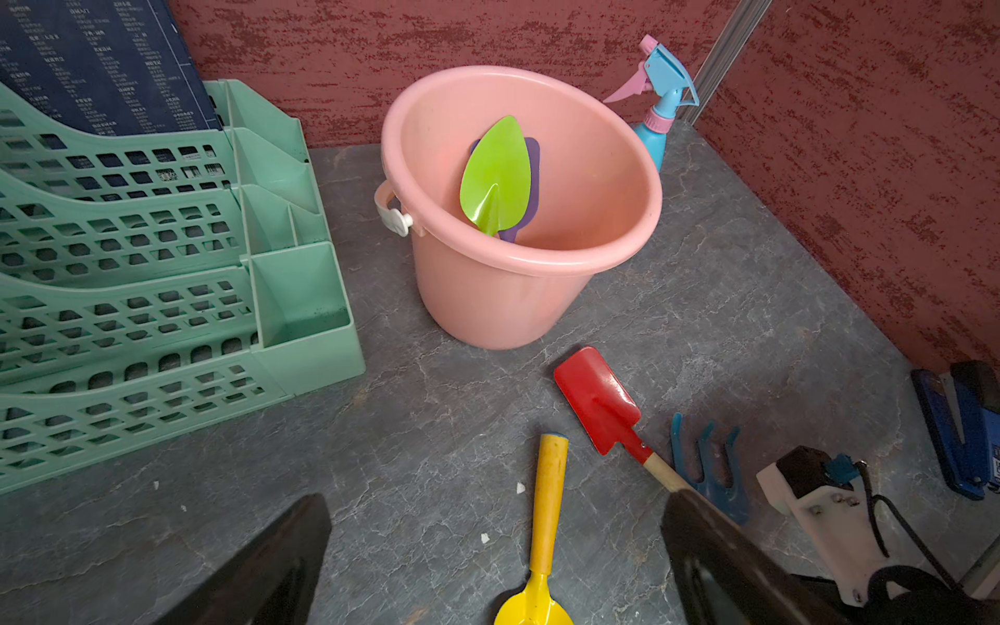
Input: Swinging the camera right or left: which one points it more away from the light-blue spray bottle seen at (661, 74)?
Output: left
Input: If y coordinates were measured upward from the bottom edge of the photo, which of the glossy yellow scoop seen at (536, 604) or the light-blue spray bottle seen at (661, 74) would have the larger y?
Output: the light-blue spray bottle
Input: Suppose the gripper picks items starting from the bottom of the frame and working up. Which of the glossy yellow scoop seen at (536, 604) or the light-blue spray bottle seen at (661, 74) does it pick second?
Output: the light-blue spray bottle
